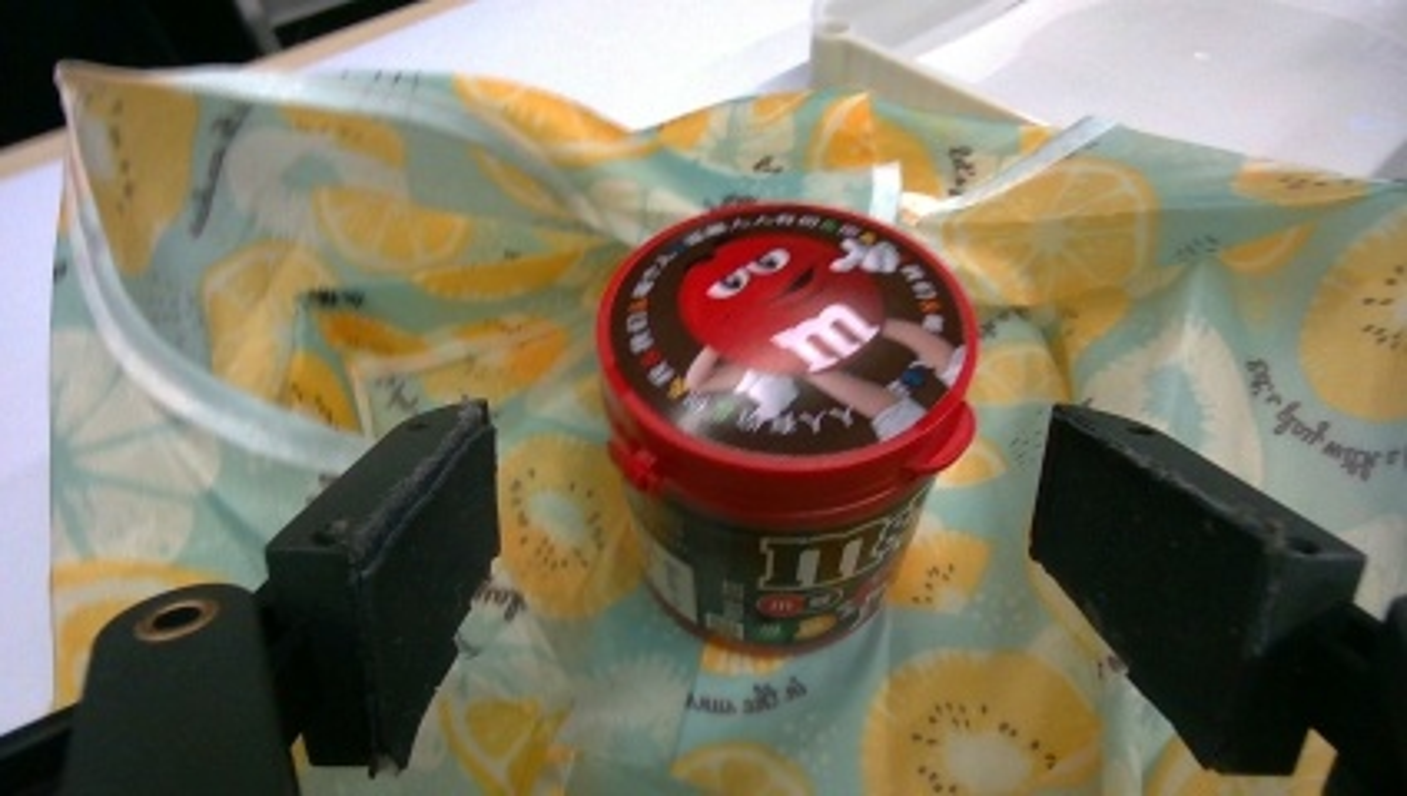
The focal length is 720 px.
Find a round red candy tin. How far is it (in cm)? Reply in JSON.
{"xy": [788, 326], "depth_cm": 11.8}
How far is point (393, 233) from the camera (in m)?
0.20
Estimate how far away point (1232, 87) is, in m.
0.30
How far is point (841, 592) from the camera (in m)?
0.13
